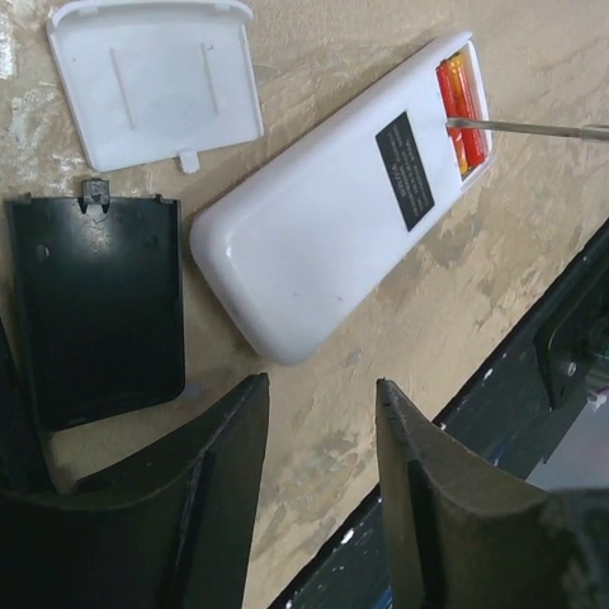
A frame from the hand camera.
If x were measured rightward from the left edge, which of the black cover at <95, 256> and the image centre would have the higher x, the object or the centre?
The centre.
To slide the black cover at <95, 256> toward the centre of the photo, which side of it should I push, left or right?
Left.
